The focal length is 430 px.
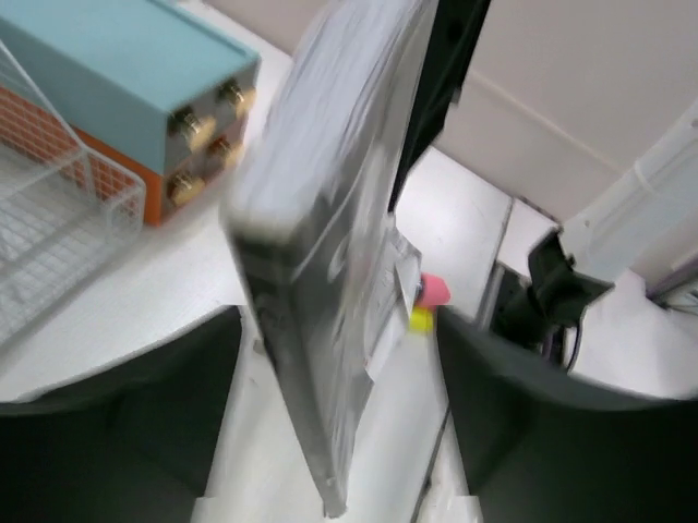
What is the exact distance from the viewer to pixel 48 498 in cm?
6.2

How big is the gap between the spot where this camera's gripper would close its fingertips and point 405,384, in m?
0.324

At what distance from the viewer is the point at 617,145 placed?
2.191ft

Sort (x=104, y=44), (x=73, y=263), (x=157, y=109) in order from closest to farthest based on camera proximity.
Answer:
1. (x=157, y=109)
2. (x=104, y=44)
3. (x=73, y=263)

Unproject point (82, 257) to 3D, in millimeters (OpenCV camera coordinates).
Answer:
(-253, -10, 397)

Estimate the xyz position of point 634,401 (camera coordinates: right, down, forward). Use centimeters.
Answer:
(4.2, 2.0, 6.3)

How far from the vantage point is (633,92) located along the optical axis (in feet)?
2.033

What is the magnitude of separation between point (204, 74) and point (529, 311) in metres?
0.432

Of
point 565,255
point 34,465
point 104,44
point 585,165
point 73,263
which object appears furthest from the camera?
point 585,165

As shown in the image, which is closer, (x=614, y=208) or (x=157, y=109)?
(x=157, y=109)

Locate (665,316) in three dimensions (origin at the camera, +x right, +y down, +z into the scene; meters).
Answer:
(0.536, 0.083, 0.721)

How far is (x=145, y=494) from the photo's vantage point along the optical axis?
0.276 ft

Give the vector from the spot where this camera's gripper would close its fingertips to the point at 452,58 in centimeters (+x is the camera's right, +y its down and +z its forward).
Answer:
(5.3, -11.5, 5.0)

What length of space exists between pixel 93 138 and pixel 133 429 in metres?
0.396

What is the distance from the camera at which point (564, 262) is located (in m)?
0.443

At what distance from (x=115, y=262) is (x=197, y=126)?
0.152 metres

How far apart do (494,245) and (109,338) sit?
53.2 centimetres

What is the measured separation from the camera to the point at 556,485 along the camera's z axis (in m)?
0.066

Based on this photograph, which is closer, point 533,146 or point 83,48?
point 83,48

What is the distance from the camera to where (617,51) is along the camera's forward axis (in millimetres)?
599

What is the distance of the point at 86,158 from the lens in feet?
1.293

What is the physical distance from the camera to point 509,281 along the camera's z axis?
61.1 cm

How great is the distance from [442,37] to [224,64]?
296 mm

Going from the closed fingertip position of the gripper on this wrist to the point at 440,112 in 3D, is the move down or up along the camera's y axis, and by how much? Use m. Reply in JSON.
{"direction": "up", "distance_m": 0.099}

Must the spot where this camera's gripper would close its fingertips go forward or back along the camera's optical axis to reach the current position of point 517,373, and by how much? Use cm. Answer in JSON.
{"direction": "back", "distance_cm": 6.5}

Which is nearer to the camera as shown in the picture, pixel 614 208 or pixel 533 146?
pixel 614 208

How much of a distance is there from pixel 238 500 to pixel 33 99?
38.3cm
